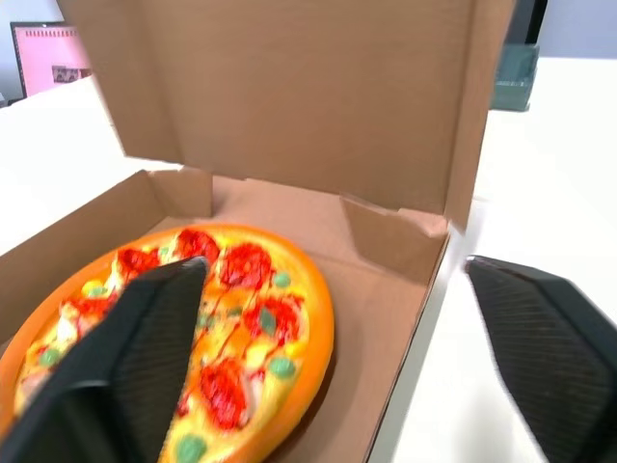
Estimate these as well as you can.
**what depth is pixel (278, 332) at
[centimetres] Answer in a sentence.**
It's roughly 17.4 cm from the lens.

**what depth is pixel (51, 352) at
[centimetres] Answer in a sentence.**
It's roughly 17.8 cm from the lens.

**what depth is pixel (292, 367) at
[centimetres] Answer in a sentence.**
It's roughly 16.1 cm from the lens.

**what depth is pixel (159, 298) at
[centimetres] Answer in a sentence.**
It's roughly 7.2 cm from the lens.

**what depth is pixel (430, 406) at
[centimetres] Answer in a sentence.**
It's roughly 17.0 cm from the lens.

**what depth is pixel (86, 18) at
[centimetres] Answer in a sentence.**
It's roughly 24.6 cm from the lens.

